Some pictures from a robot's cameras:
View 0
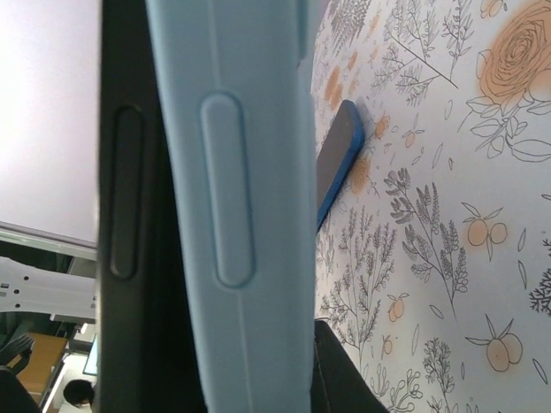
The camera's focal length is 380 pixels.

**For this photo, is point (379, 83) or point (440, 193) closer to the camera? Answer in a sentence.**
Between point (379, 83) and point (440, 193), the one more in the foreground is point (440, 193).

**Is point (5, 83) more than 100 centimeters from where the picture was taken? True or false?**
False

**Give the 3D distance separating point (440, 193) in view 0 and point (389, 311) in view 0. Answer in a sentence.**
Point (389, 311) in view 0 lies at a distance from point (440, 193) in view 0 of about 6.7 centimeters.

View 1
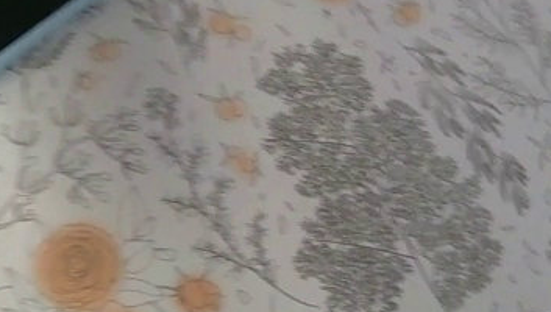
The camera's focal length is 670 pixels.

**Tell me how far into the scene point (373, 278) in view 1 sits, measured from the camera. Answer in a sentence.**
The range from the camera to point (373, 278) in view 1 is 33.0 centimeters.

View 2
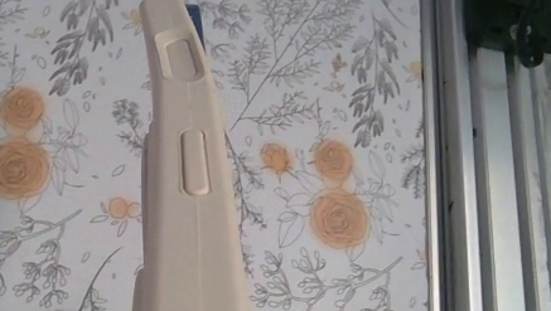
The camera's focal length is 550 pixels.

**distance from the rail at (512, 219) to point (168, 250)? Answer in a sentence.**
The segment joining the rail at (512, 219) and point (168, 250) has a length of 36.8 centimeters.

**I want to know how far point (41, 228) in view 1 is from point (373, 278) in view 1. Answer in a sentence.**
Point (41, 228) in view 1 and point (373, 278) in view 1 sit about 15.8 centimeters from each other.

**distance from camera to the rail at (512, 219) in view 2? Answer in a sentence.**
Along the camera's viewing axis, the rail at (512, 219) in view 2 is 39.6 centimeters out.

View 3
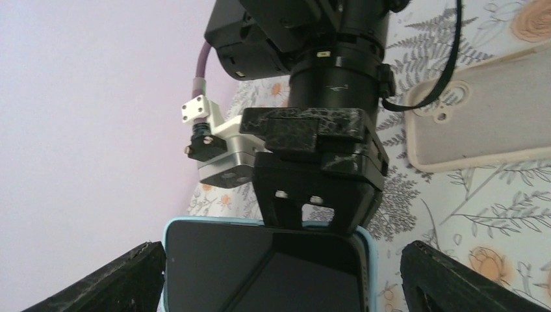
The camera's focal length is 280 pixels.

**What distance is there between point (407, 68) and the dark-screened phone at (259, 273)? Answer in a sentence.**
The real-world distance between point (407, 68) and the dark-screened phone at (259, 273) is approximately 21.7 centimeters.

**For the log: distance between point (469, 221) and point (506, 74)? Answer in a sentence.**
The segment joining point (469, 221) and point (506, 74) has a length of 10.7 centimeters.

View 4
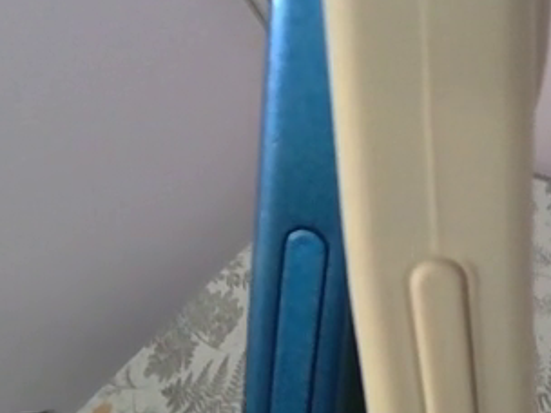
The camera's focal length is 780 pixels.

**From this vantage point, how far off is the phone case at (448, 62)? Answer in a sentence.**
The phone case at (448, 62) has a depth from the camera of 4.1 centimeters.

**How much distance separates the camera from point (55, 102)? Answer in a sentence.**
The estimated depth of point (55, 102) from the camera is 75.8 centimeters.

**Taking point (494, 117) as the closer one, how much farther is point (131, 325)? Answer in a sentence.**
From the viewpoint, point (131, 325) is farther than point (494, 117) by approximately 80.5 centimeters.

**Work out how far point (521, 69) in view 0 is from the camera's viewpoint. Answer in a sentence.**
The estimated depth of point (521, 69) in view 0 from the camera is 15.1 centimeters.

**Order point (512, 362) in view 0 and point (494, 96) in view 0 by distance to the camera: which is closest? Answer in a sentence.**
Between point (512, 362) in view 0 and point (494, 96) in view 0, the lens is nearest to point (512, 362) in view 0.

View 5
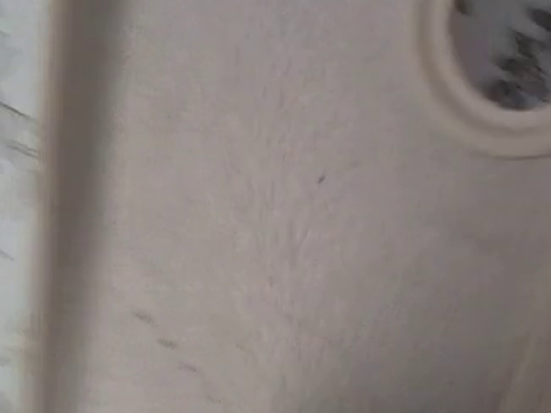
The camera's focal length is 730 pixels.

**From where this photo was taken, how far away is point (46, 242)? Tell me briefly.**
Point (46, 242) is at a depth of 12.1 centimeters.

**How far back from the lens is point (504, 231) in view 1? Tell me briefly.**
The depth of point (504, 231) in view 1 is 35.5 centimeters.

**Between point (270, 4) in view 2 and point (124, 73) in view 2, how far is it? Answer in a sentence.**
distance from point (124, 73) in view 2 to point (270, 4) in view 2 is roughly 12.2 centimeters

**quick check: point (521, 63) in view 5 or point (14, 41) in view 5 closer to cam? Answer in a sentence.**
Comparing point (521, 63) in view 5 with point (14, 41) in view 5, the nearer to the camera is point (521, 63) in view 5.

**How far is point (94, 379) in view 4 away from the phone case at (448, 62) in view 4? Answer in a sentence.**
From point (94, 379) in view 4 to the phone case at (448, 62) in view 4 it is 84.2 centimeters.

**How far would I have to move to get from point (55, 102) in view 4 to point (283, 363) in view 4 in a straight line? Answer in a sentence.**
In the real scene, point (55, 102) in view 4 and point (283, 363) in view 4 are separated by 72.9 centimeters, point to point.

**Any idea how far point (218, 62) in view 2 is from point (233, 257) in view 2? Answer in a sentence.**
A straight line from point (218, 62) in view 2 to point (233, 257) in view 2 would be 31.5 centimeters long.

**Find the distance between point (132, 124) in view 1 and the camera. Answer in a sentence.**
The range from the camera to point (132, 124) in view 1 is 32.0 centimeters.

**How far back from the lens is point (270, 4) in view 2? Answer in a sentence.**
The range from the camera to point (270, 4) in view 2 is 40.8 centimeters.

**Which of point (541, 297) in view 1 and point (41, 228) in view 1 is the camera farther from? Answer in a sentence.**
Depth comparison of point (541, 297) in view 1 and point (41, 228) in view 1: the farther is point (541, 297) in view 1.

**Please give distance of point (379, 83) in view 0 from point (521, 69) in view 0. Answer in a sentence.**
Point (379, 83) in view 0 and point (521, 69) in view 0 sit about 15.2 centimeters from each other.

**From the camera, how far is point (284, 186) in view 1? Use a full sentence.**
The camera's distance to point (284, 186) in view 1 comes out to 33.1 centimeters.

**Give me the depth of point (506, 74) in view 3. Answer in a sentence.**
Point (506, 74) in view 3 lies at roughly 19.5 centimeters from the camera.

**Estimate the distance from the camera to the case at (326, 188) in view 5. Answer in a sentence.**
The case at (326, 188) in view 5 has a depth from the camera of 9.8 centimeters.

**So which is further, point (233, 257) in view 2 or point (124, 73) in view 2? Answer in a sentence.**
From the camera's viewpoint, the farther of point (233, 257) in view 2 and point (124, 73) in view 2 is point (124, 73) in view 2.

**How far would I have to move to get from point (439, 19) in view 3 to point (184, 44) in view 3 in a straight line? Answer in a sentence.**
In the real scene, point (439, 19) in view 3 and point (184, 44) in view 3 are separated by 34.0 centimeters, point to point.

